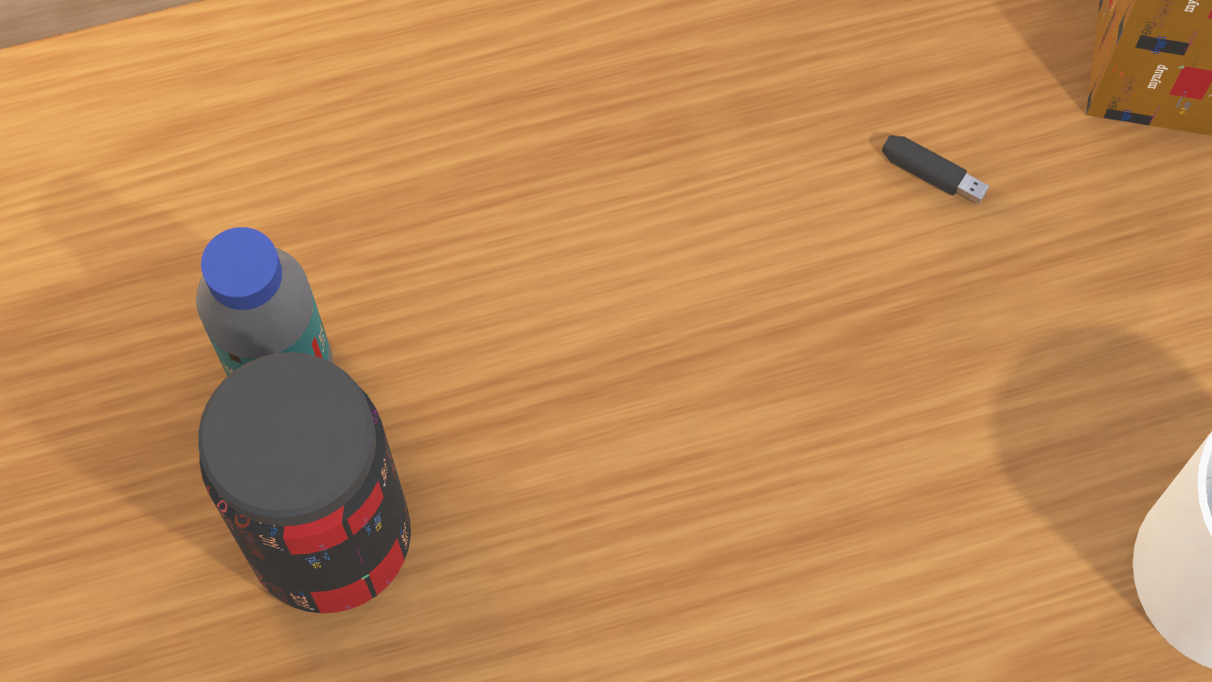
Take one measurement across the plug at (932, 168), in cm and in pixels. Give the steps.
Actual size ≈ 5.0 cm
Endpoints: (886, 143), (984, 196)
Size in the image = √((984 − 886)² + (196 − 143)²) = 111 px
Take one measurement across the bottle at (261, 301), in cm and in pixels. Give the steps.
Actual size ≈ 4.5 cm
Endpoints: (202, 321), (309, 286)
Size in the image = √((309 − 202)² + (321 − 286)²) = 113 px
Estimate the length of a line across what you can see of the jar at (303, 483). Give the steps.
Actual size ≈ 6.7 cm
Endpoints: (228, 527), (385, 436)
Size in the image = √((385 − 228)² + (527 − 436)²) = 181 px
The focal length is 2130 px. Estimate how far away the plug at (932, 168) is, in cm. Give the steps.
Depth = focal length × actual size / size in the image = 2130 × 5.0 / 111 = 95.9 cm
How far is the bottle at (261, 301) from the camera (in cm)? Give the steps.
Depth = focal length × actual size / size in the image = 2130 × 4.5 / 113 = 84.8 cm
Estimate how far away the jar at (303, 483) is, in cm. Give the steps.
Depth = focal length × actual size / size in the image = 2130 × 6.7 / 181 = 78.8 cm
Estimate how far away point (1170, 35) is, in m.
0.91
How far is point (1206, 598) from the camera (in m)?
0.83
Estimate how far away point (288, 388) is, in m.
0.79
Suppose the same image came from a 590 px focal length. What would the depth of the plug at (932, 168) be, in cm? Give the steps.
Depth = focal length × actual size / size in the image = 590 × 5.0 / 111 = 26.6 cm
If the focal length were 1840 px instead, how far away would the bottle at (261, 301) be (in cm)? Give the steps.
Depth = focal length × actual size / size in the image = 1840 × 4.5 / 113 = 73.3 cm
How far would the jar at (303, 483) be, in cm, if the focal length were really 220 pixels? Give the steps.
Depth = focal length × actual size / size in the image = 220 × 6.7 / 181 = 8.1 cm
